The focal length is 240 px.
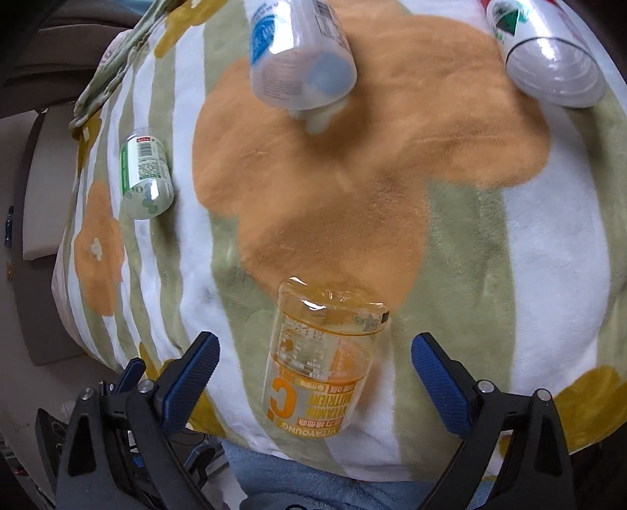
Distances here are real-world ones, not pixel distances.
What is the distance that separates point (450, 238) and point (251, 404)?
0.699ft

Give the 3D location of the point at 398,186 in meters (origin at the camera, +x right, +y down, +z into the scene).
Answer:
(0.044, -0.041, 0.114)

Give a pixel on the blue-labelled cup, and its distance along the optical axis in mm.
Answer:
(301, 59), 86 mm

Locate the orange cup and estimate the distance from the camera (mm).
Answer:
(320, 360), 99 mm

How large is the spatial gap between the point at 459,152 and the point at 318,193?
0.273 feet

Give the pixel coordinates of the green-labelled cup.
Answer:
[145, 179]

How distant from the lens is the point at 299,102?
0.389ft

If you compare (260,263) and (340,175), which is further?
(260,263)

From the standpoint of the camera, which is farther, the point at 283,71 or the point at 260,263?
the point at 260,263

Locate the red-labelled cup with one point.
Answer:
(549, 59)

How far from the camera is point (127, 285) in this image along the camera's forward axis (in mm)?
322

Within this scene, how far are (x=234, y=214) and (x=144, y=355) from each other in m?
0.34

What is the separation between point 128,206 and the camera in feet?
0.61

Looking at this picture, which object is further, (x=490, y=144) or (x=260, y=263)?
(x=260, y=263)

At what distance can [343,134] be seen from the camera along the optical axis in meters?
0.12

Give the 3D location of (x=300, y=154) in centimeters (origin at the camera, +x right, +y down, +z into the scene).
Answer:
(-0.8, -7.1, 14.1)

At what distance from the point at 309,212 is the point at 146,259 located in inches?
10.11

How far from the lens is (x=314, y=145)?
13.5 cm

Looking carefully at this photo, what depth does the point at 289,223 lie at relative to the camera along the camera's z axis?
151 millimetres

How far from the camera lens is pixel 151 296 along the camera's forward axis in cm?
27.3

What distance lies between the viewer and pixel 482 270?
0.318 feet
